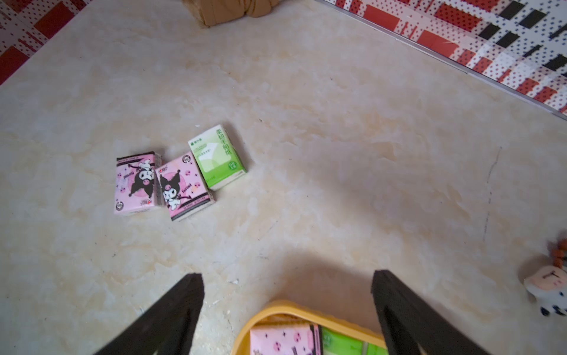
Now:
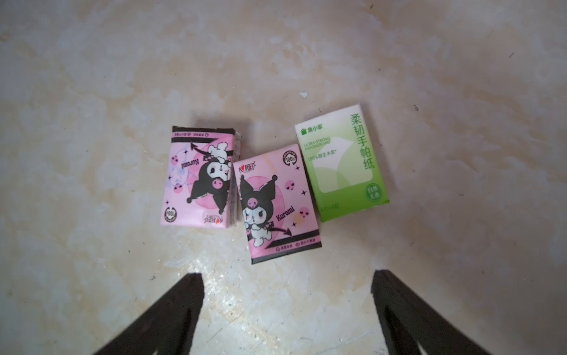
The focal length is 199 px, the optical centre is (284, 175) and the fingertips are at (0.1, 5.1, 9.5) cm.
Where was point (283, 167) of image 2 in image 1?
[183, 165]
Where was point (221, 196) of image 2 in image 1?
[149, 188]
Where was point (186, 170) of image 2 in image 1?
[127, 179]
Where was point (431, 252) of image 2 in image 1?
[279, 193]
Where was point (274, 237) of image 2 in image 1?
[182, 202]
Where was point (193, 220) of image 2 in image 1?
[134, 206]
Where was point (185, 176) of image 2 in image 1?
[126, 182]
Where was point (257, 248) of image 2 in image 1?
[173, 211]
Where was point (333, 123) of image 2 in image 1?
[207, 136]
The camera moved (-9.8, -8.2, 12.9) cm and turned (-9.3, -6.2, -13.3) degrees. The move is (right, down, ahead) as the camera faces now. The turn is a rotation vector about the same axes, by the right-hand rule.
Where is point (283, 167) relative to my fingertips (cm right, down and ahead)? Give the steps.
Same point in image 1: (183, 165)
Lens distortion: small
Corrected for the turn = (183, 165) rotated by (9.3, 6.2, 13.3) degrees = (215, 113)
Disparity in x = 215 − 283 = -68 px
Pixels from centre = 215 − 284 = -69 px
Depth = (focal length × move right − pixels from centre × move ahead) / disparity = (199 × (-9.8) − (-69) × 12.9) / (-68) = (-1950.2 − (-890.1)) / (-68) = -1060.1 / (-68) = 15.6 cm
Right of the camera = (x − centre x) × depth / focal length = (283 − 284) × 15.6 / 199 = -0.1 cm
Down from the camera = (y − centre y) × depth / focal length = (167 − 175) × 15.6 / 199 = -0.6 cm
Offset = (right, down, depth) − fingertips = (-0.1, -0.6, 15.6) − (0.1, 5.1, 9.5) = (-0.2, -5.7, 6.1) cm
Would closing now pinch that exact spot? no
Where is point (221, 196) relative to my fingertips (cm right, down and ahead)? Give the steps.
Same point in image 1: (149, 188)
Lens distortion: small
Corrected for the turn = (149, 188) rotated by (9.3, 6.2, 13.3) degrees = (181, 129)
Disparity in y = 129 − 196 = -67 px
Pixels from centre = 129 − 175 = -46 px
Depth = (focal length × move down − pixels from centre × move ahead) / disparity = (199 × (-8.2) − (-46) × 12.9) / (-67) = (-1631.8 − (-593.4)) / (-67) = -1038.4 / (-67) = 15.5 cm
Right of the camera = (x − centre x) × depth / focal length = (221 − 284) × 15.5 / 199 = -4.9 cm
Down from the camera = (y − centre y) × depth / focal length = (196 − 175) × 15.5 / 199 = 1.6 cm
Offset = (right, down, depth) − fingertips = (-4.9, 1.6, 15.5) − (0.1, 5.1, 9.5) = (-5.0, -3.5, 6.0) cm
Would closing now pinch that exact spot? no
